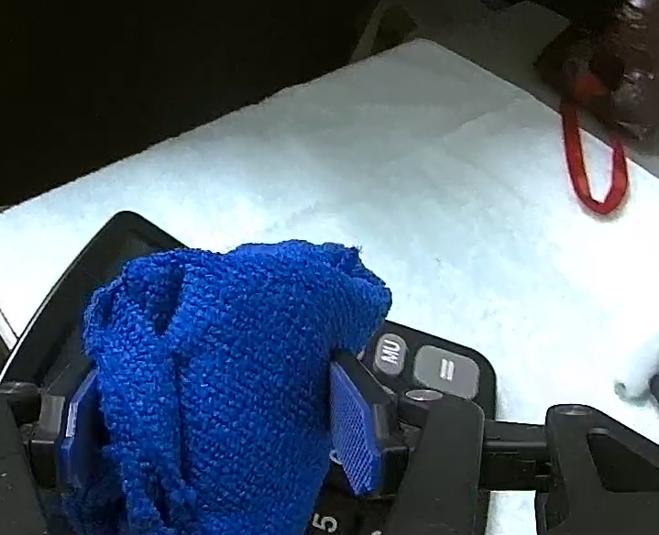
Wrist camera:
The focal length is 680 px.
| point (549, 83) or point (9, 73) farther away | Point (9, 73) |
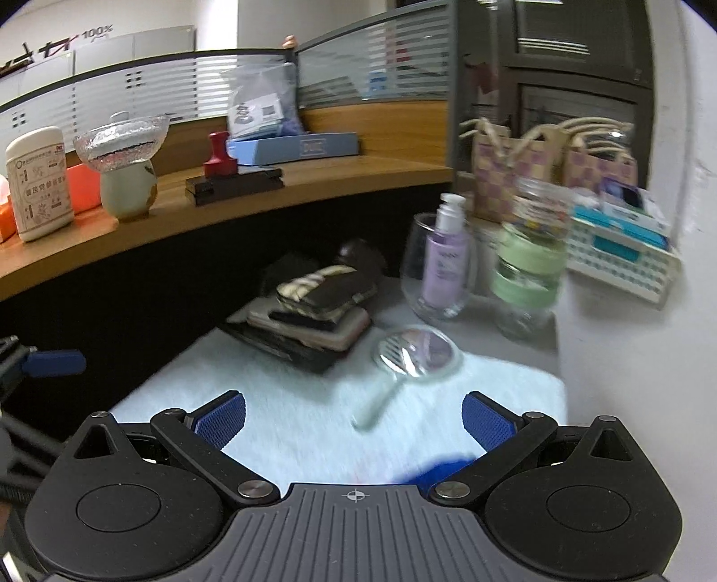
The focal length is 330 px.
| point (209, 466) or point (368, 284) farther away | Point (368, 284) |
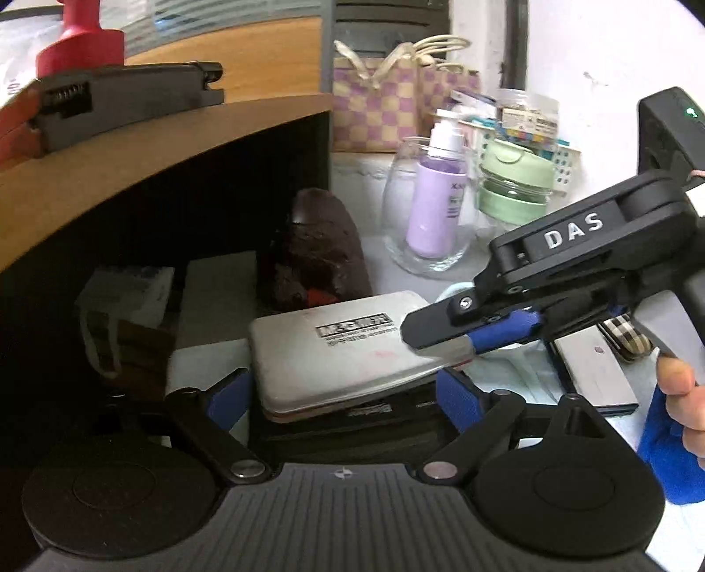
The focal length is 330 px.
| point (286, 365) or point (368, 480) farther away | Point (286, 365) |
